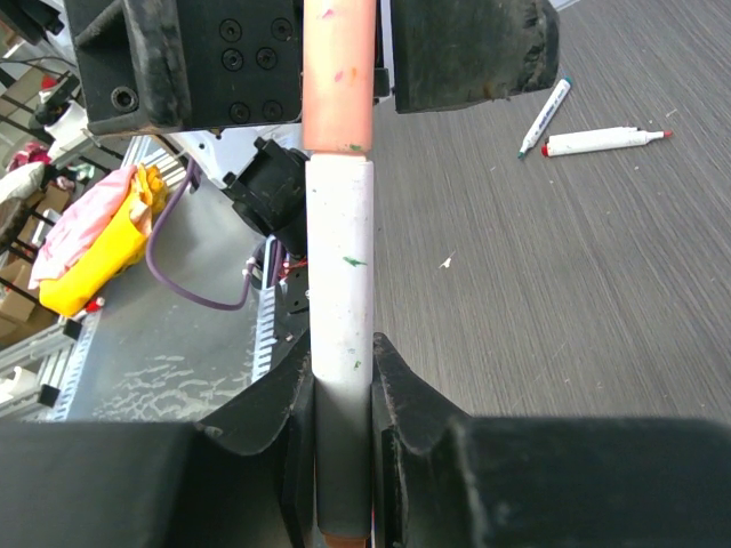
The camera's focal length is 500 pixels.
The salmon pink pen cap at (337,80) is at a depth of 8.6 cm.
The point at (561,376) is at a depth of 38.1 cm.
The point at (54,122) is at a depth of 128.6 cm.
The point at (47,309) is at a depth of 258.0 cm.
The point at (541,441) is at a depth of 3.3 cm.
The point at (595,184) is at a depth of 45.9 cm.
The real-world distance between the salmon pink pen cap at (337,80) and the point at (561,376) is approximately 35.2 cm.
